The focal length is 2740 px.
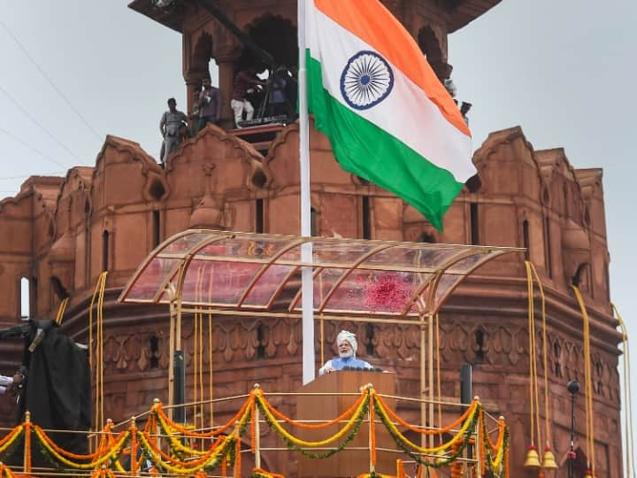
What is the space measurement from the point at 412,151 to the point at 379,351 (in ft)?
16.4

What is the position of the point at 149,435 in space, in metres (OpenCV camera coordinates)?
(-1.63, 1.89, 26.33)

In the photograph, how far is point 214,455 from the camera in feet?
84.9

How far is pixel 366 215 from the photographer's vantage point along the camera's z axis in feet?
115

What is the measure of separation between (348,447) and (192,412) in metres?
8.19

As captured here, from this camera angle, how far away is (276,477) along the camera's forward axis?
26.5 metres

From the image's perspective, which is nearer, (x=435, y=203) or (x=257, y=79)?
(x=435, y=203)

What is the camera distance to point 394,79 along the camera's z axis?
30172 mm

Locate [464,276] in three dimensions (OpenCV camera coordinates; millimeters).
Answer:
(1562, 401, 29188)

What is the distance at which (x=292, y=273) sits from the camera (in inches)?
1160

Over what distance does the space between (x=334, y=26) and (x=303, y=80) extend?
2.38 ft

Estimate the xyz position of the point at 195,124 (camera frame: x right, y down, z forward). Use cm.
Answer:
(-173, -161, 3847)

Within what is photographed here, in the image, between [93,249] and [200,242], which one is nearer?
[200,242]

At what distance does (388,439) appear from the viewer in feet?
89.1

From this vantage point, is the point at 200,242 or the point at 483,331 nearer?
the point at 200,242

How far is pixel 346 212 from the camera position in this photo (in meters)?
35.0

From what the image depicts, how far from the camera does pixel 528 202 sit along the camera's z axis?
118ft

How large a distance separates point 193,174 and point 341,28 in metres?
6.19

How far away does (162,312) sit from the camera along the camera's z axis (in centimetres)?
3538

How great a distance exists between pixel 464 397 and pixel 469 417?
1.47 m

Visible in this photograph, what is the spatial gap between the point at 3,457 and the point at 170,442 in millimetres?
1836
